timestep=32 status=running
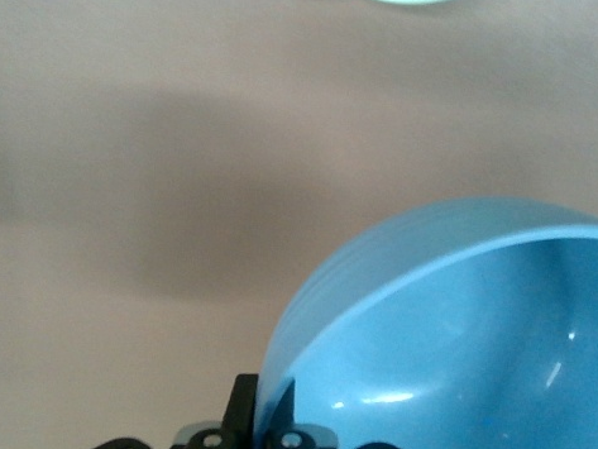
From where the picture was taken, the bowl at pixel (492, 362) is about 0.189 meters away.
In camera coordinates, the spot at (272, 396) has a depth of 0.124 meters.
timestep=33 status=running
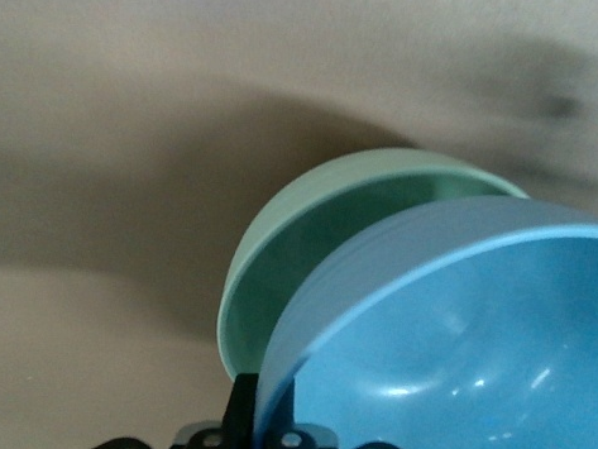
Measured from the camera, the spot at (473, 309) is 0.184 meters away.
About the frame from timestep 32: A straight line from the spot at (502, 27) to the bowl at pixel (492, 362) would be 0.188 meters long.
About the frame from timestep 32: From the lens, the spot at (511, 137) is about 0.302 meters away.
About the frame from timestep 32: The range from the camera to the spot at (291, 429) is 0.122 meters.
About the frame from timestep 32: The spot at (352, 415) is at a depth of 0.192 meters.
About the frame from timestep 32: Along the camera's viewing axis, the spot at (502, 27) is 0.274 meters out.
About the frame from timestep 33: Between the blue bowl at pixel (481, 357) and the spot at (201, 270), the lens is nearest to the blue bowl at pixel (481, 357).
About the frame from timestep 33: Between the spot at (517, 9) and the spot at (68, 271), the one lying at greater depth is the spot at (68, 271).
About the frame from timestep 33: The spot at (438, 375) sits 0.194 meters from the camera.
